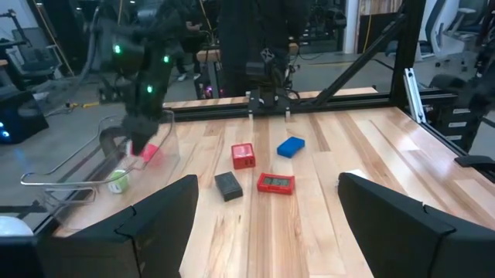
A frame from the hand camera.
Prompt: How much space is there between your fingertips and the red block near (243, 154) (centimeters)? Return JSON.
Response: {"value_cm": 41.5}

Prompt: Is the digital display within a radius of 15 centimetres around the gripper fingertips? Return JSON.
Response: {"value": false}

